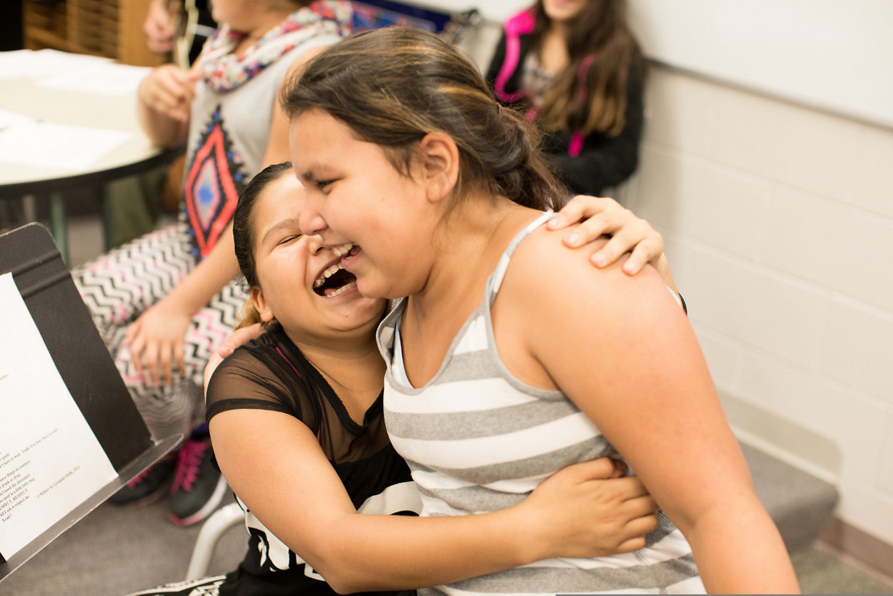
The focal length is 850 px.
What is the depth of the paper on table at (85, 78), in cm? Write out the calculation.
Edge pixels: (36, 79), (137, 87)
Actual size ≈ 31.2 cm
Apparent size = sqrt((137 - 36)^2 + (87 - 79)^2) = 101 px
Depth = focal length * actual size / apparent size = 850 * 31.2 / 101 = 262.6 cm
